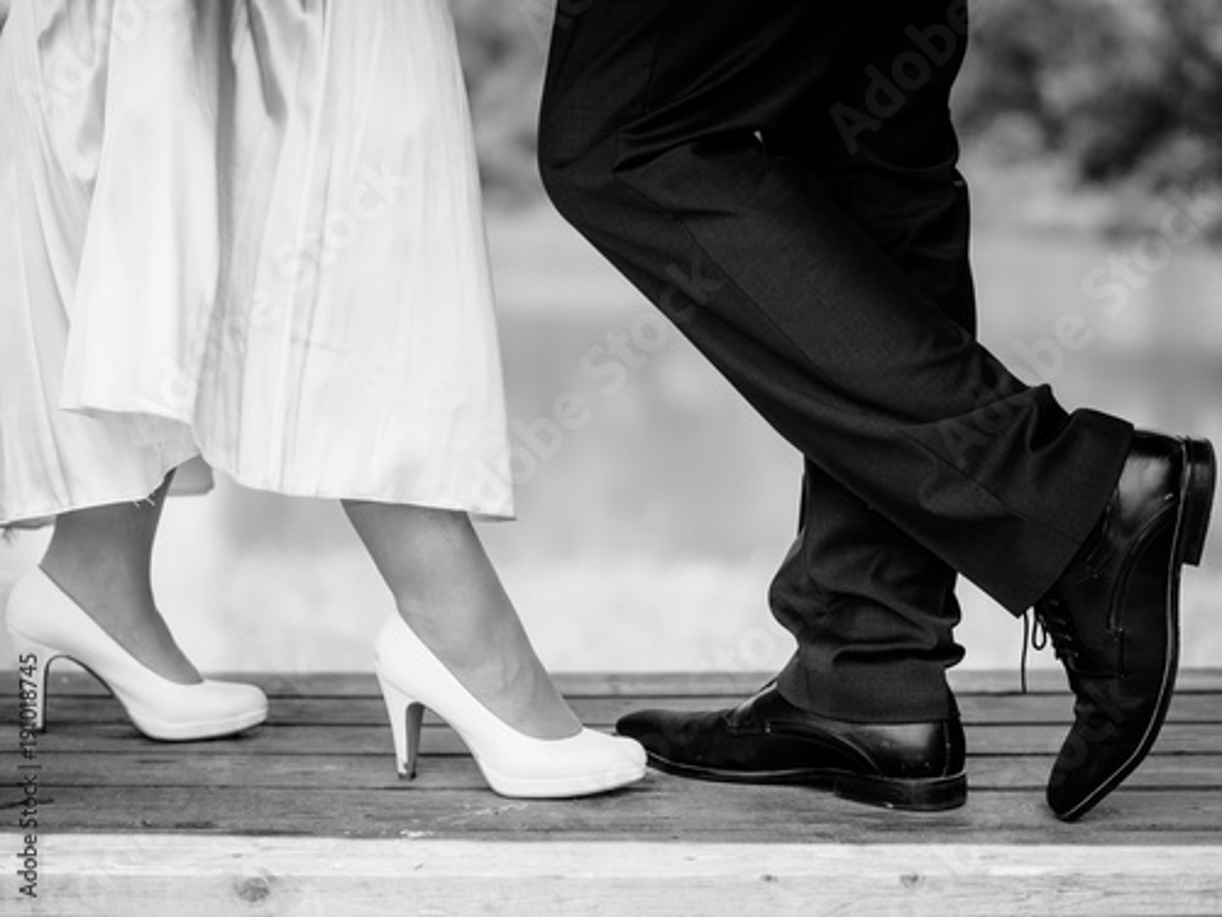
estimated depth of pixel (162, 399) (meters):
2.25
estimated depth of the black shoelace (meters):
2.22
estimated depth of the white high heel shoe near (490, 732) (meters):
2.28
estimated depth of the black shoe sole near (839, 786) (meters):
2.28
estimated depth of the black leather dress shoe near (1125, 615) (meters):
2.15
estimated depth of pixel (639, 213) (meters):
2.17
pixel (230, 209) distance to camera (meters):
2.32
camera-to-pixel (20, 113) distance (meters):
2.41
